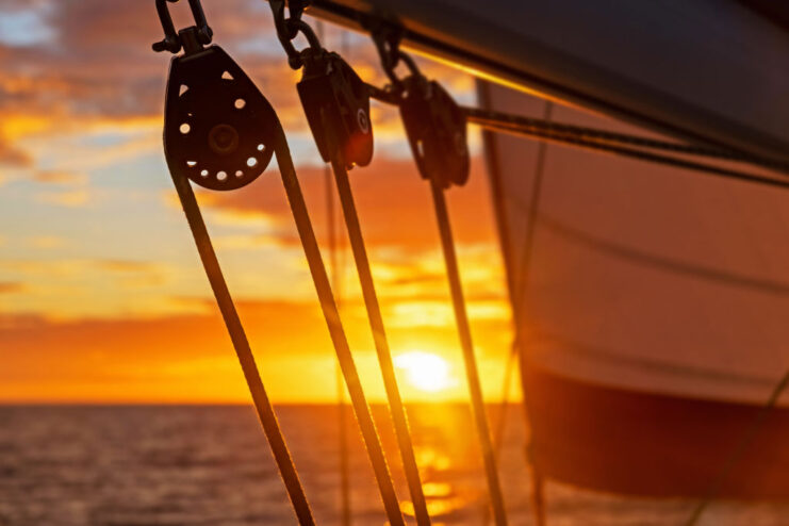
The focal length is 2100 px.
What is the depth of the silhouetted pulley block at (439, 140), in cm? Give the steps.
Edges: (421, 76), (454, 186)
True size ≈ 8.2 cm
Size in pixels = √((454 − 421)² + (186 − 76)²) = 115 px
Depth = focal length × true size / size in pixels = 2100 × 8.2 / 115 = 149.7 cm
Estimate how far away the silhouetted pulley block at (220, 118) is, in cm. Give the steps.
Edges: (217, 45), (217, 191)
True size ≈ 8.2 cm
Size in pixels = 191 − 45 = 146 px
Depth = focal length × true size / size in pixels = 2100 × 8.2 / 146 = 117.9 cm
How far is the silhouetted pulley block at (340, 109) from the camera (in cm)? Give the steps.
Edges: (312, 49), (352, 168)
True size ≈ 7.5 cm
Size in pixels = √((352 − 312)² + (168 − 49)²) = 126 px
Depth = focal length × true size / size in pixels = 2100 × 7.5 / 126 = 125.0 cm
